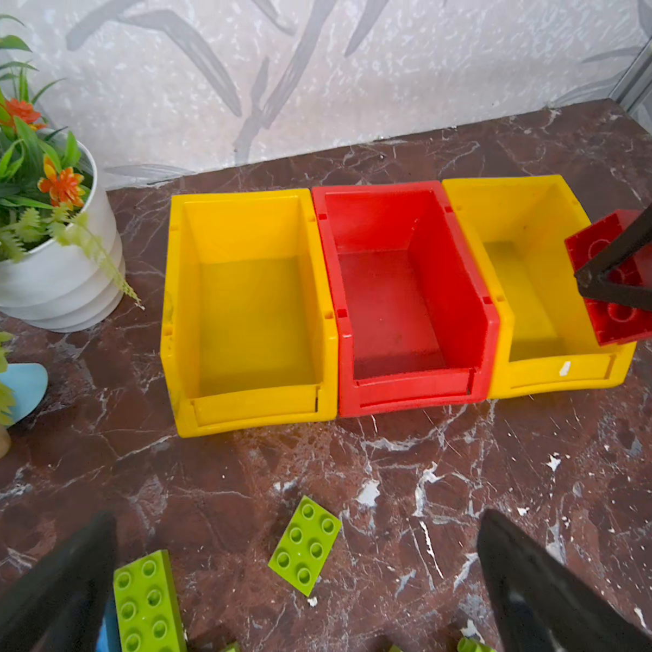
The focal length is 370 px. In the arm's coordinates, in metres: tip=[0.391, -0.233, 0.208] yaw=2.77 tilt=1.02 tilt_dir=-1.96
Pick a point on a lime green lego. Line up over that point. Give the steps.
Lime green lego: pixel (303, 549)
Going straight down, the gripper lands at: (282, 554)
Gap right in the picture ≈ 0.015 m
Gap up in the picture ≈ 0.004 m
Picture right, in the arm's axes = (cos(yaw), sin(yaw)) = (cos(2.77), sin(2.77)) = (-0.932, 0.363)
Picture up, in the arm's axes = (-sin(yaw), cos(yaw)) = (-0.363, -0.932)
Move = gap right × picture right + gap up × picture up = 0.015 × (-0.932, 0.363) + 0.004 × (-0.363, -0.932) = (-0.015, 0.002) m
Goal = tip + move = (0.391, -0.233) + (-0.015, 0.002) = (0.376, -0.231) m
Distance to move = √((-0.015)² + 0.002²) = 0.015 m
Lined up before moving (within 0.02 m)? 0.015 < 0.02, so yes
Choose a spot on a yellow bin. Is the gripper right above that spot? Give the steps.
Yellow bin: pixel (249, 331)
Going straight down, the gripper lands at: (282, 554)
Gap right in the picture ≈ -0.032 m
Gap up in the picture ≈ 0.168 m
Picture right, in the arm's axes = (cos(yaw), sin(yaw)) = (cos(2.77), sin(2.77)) = (-0.932, 0.363)
Picture up, in the arm's axes = (-sin(yaw), cos(yaw)) = (-0.363, -0.932)
Move = gap right × picture right + gap up × picture up = -0.032 × (-0.932, 0.363) + 0.168 × (-0.363, -0.932) = (-0.031, -0.168) m
Goal = tip + move = (0.391, -0.233) + (-0.031, -0.168) = (0.360, -0.401) m
Distance to move = √((-0.031)² + (-0.168)²) = 0.171 m
Lined up (within 0.02 m)? 0.171 ≥ 0.02, so no
